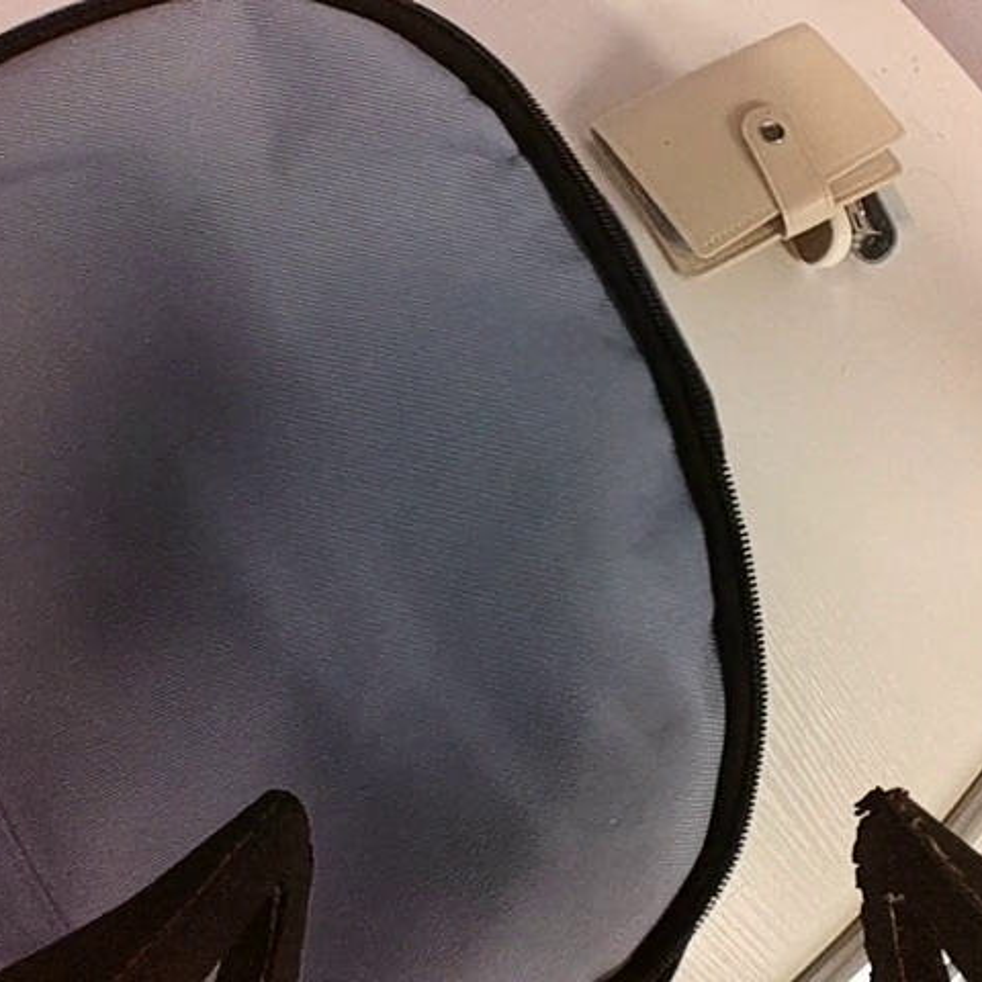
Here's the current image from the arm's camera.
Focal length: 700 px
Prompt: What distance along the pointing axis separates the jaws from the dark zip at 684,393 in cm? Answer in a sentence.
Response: Projected onto the approach axis, the distance from the fingertips to the dark zip at 684,393 comes to 8.2cm.

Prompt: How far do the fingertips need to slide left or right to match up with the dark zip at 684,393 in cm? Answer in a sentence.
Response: The left/right gap between the gripper fingers and the dark zip at 684,393 measures 1.9cm to the right.

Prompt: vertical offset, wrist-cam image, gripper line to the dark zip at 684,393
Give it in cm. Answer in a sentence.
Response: The tool-frame vertical offset from the gripper line to the dark zip at 684,393 comes out to 3.9cm up.

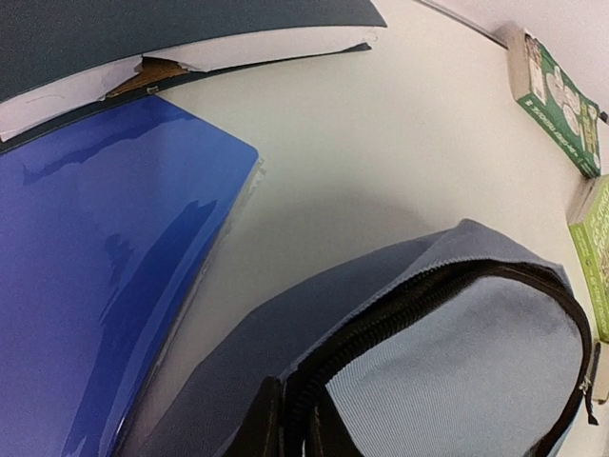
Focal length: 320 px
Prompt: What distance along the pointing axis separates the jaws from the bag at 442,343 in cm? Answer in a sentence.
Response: Projected onto the approach axis, the distance from the fingertips to the bag at 442,343 comes to 5.0cm.

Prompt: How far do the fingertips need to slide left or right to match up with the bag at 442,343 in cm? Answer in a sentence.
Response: The left/right gap between the gripper fingers and the bag at 442,343 measures 7.9cm to the right.

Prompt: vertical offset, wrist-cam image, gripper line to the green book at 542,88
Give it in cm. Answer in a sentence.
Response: The tool-frame vertical offset from the gripper line to the green book at 542,88 comes out to 10.9cm up.

